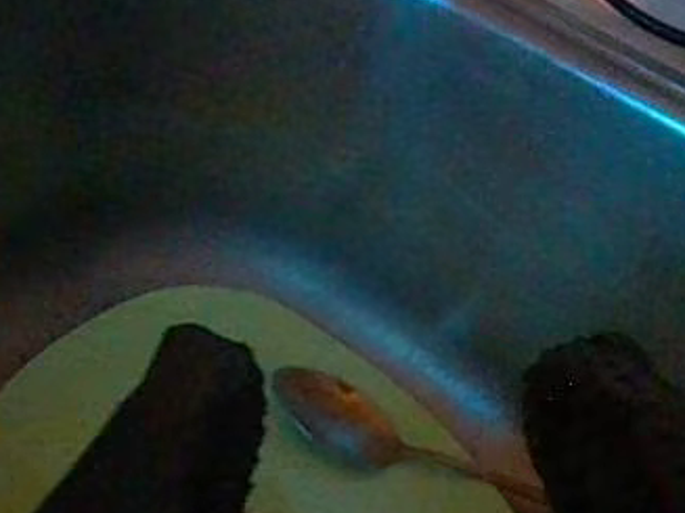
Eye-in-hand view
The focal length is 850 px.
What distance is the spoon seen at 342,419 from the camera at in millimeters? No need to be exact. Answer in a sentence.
The camera sees the spoon seen at 342,419 at a depth of 348 millimeters.

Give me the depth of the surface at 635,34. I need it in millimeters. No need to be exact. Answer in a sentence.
The surface at 635,34 appears at a camera distance of 357 millimeters.

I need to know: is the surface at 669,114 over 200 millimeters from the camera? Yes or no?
Yes.

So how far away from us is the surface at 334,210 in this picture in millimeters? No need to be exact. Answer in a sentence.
The depth of the surface at 334,210 is 387 millimeters.

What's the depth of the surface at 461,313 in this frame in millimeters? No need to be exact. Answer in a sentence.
As far as I can tell, the surface at 461,313 is 380 millimeters from the camera.

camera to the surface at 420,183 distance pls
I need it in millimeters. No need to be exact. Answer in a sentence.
The camera sees the surface at 420,183 at a depth of 369 millimeters.

